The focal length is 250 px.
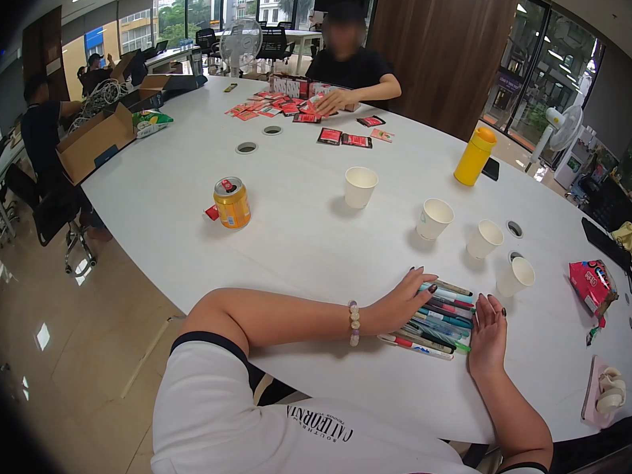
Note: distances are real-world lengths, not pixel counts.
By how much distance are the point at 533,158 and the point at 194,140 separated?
6.333 ft

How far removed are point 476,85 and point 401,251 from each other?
136.1 cm

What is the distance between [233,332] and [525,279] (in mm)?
513

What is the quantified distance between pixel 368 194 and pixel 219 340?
15.90 inches

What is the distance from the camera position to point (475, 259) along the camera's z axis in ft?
1.492

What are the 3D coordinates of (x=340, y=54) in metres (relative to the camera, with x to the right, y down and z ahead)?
(0.089, -0.794, 0.850)

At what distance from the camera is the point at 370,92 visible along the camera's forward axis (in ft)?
2.388

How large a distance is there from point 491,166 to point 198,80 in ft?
4.490

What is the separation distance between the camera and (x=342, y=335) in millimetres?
320

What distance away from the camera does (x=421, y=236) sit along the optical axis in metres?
0.488

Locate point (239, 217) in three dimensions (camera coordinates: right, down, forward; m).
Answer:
(-0.144, -0.034, 0.444)

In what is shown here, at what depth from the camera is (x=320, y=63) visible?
98.4 cm

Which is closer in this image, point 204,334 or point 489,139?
point 204,334

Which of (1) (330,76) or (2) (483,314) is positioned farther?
(1) (330,76)

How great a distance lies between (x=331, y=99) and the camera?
690 millimetres

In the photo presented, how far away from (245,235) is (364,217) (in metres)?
0.250

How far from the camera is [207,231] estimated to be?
1.509 ft

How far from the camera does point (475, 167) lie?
56.6 centimetres

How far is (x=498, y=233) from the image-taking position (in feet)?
1.364

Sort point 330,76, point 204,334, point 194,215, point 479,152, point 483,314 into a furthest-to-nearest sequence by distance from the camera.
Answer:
point 330,76
point 479,152
point 194,215
point 483,314
point 204,334

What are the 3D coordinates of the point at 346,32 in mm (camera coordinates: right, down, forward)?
(102, -835, 743)

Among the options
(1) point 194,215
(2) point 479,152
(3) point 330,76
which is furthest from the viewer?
(3) point 330,76

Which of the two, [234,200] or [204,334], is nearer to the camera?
[204,334]
